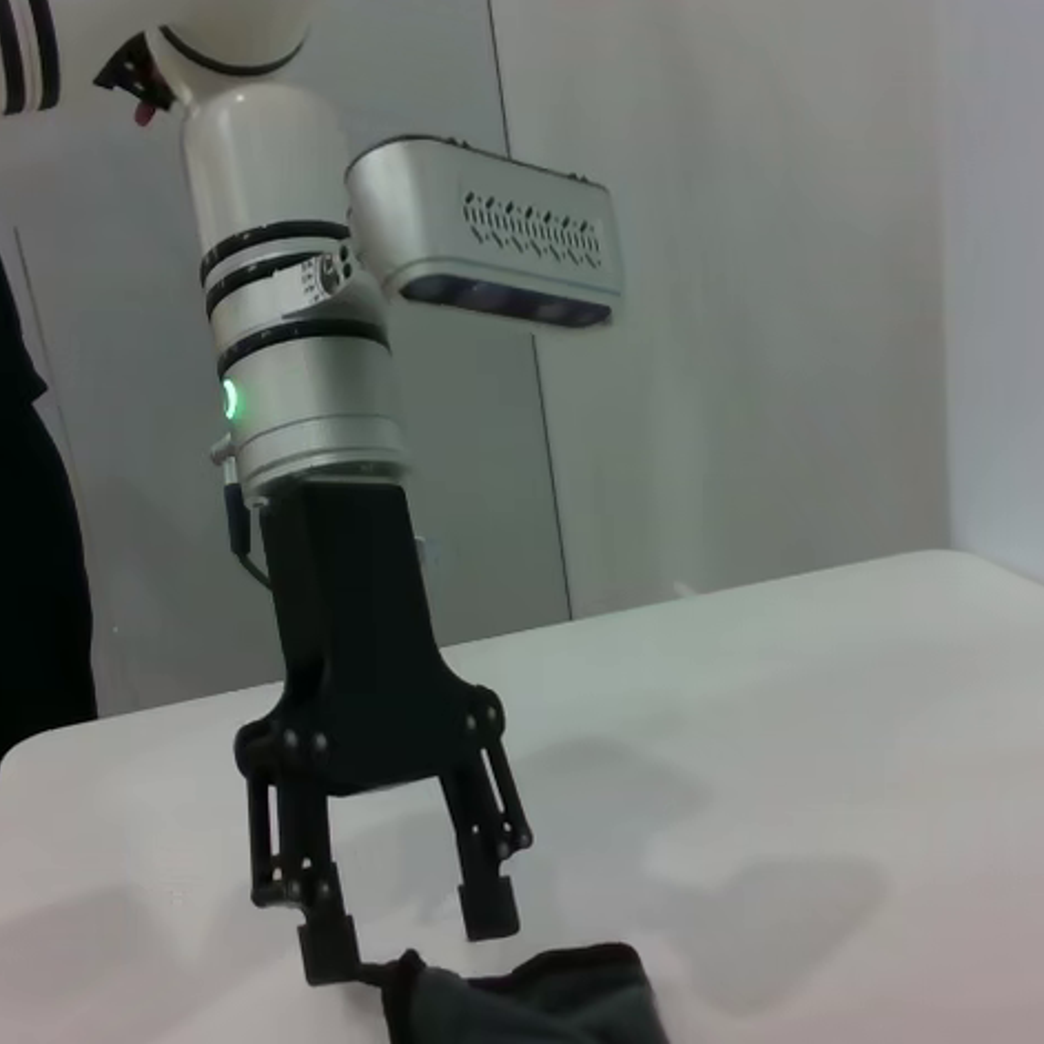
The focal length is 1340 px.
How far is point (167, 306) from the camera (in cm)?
198.7
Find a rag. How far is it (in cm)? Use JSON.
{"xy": [522, 1002], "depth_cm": 44.1}
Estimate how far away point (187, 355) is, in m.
2.01
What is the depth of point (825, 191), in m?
1.23
